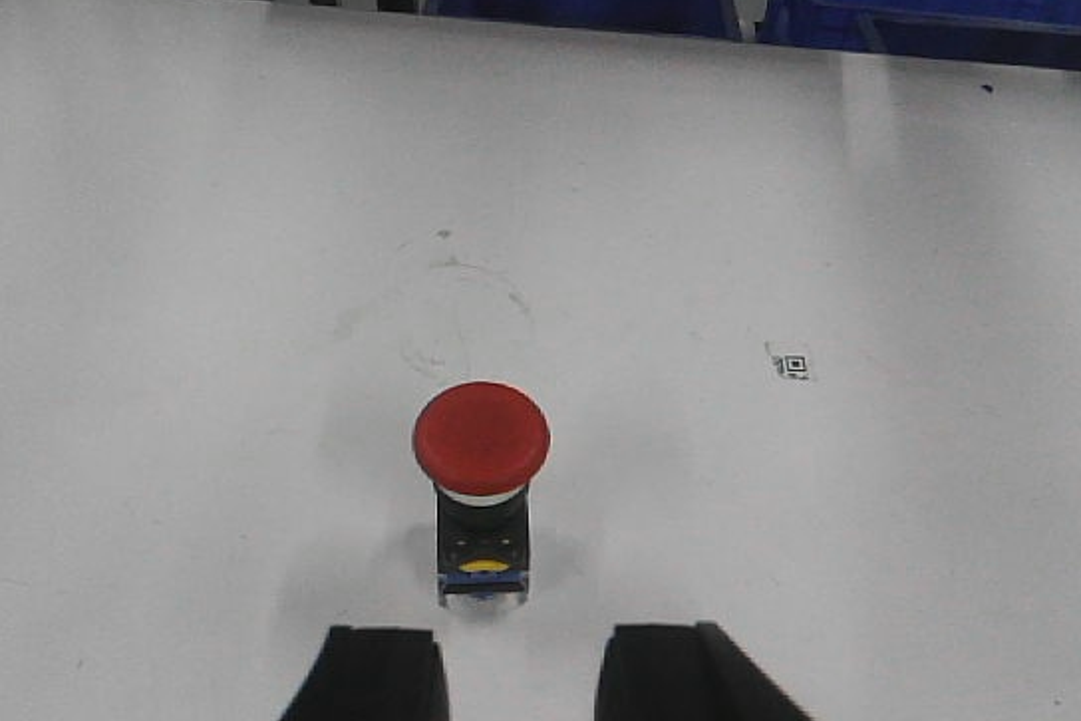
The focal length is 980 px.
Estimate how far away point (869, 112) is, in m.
0.49
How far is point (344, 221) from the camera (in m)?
0.42
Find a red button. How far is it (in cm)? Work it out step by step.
Location: (481, 437)
Edge pixels: (414, 438), (549, 438)
Size in pixels = 549 - 414 = 135 px
Actual size ≈ 3.7 cm
Depth = focal length * actual size / size in pixels = 980 * 3.7 / 135 = 26.9 cm
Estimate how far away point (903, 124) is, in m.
0.48
